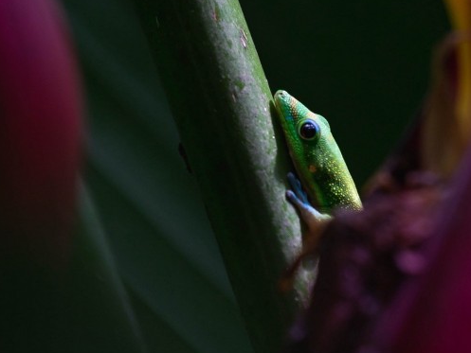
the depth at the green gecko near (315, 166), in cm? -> It's roughly 18.6 cm from the lens.
